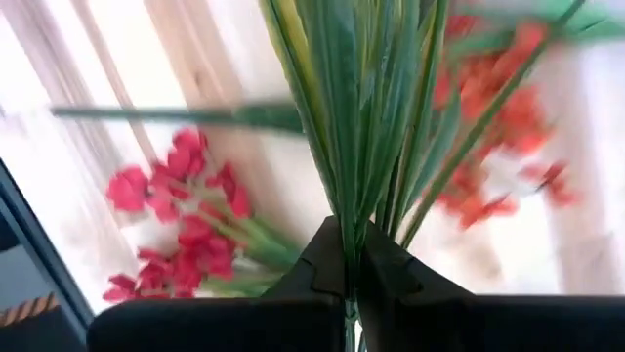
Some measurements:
**Question:** Estimate the distance that separates the surface at (112, 199) and the blurred orange blooms seen at (488, 147). I need it in millimeters.
**Answer:** Approx. 269 mm.

**Question:** What is the distance between the surface at (370, 288) and the surface at (89, 295), measured point to point in millimeters?
**Answer:** Approx. 267 mm.

**Question:** For this image, determine the depth of the blurred orange blooms seen at (488, 147). I need it in millimeters.
**Answer:** Approx. 216 mm.

**Question:** Which of the two, the surface at (89, 295) or the surface at (538, 16), is further from the camera?
**Answer:** The surface at (89, 295).

**Question:** How far does the surface at (112, 199) lie from the point of view of this shot in millimeters?
**Answer:** Approx. 227 mm.

